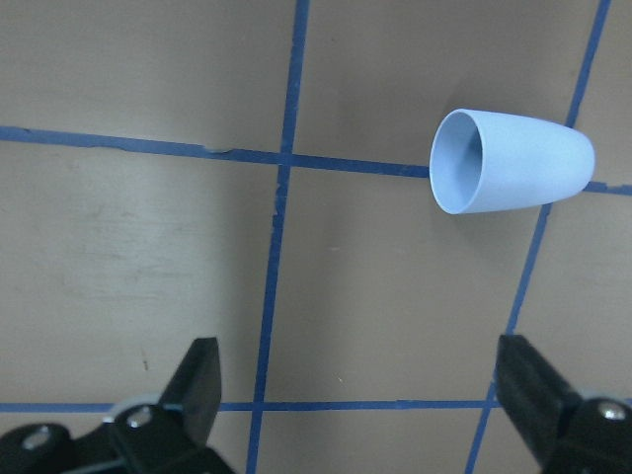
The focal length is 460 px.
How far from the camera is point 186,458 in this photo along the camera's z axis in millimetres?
79

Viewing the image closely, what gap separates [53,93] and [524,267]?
0.419 m

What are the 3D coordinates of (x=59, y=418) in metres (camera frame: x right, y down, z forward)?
(-0.237, 0.164, 0.413)

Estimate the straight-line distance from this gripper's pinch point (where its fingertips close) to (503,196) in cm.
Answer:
21.7

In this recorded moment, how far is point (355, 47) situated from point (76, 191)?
0.239 metres

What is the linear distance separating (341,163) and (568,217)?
222 millimetres

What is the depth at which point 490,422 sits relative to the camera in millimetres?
494

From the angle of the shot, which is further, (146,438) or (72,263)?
(72,263)

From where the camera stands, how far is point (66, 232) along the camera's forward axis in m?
0.361

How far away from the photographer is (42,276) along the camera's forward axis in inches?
14.56

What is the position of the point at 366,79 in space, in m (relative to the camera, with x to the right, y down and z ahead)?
(0.033, -0.121, 0.359)

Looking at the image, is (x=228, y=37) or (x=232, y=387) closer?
(x=228, y=37)

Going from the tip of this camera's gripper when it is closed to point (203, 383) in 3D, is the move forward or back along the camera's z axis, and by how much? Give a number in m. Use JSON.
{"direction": "back", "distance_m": 0.034}

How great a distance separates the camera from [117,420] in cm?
9.7

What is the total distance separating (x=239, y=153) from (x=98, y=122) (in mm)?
104

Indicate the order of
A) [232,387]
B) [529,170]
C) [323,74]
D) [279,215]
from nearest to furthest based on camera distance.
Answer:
1. [529,170]
2. [323,74]
3. [279,215]
4. [232,387]

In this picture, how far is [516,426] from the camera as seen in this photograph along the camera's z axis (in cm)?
13.0

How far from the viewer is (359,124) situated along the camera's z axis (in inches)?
14.56

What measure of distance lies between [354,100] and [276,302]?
184 mm

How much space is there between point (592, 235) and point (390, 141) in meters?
0.222

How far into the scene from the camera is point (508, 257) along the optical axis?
430 mm

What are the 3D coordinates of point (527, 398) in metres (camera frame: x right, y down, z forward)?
(0.054, 0.043, 0.121)

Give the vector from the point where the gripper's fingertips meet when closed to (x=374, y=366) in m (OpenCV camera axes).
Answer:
(0.038, 0.089, 0.288)

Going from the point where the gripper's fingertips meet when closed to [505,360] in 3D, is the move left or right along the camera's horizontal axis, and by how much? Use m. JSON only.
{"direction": "right", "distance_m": 0.042}

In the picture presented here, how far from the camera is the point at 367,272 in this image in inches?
16.25

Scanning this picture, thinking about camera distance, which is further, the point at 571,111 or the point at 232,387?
the point at 232,387

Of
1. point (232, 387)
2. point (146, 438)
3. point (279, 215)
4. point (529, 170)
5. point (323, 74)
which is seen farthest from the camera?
point (232, 387)
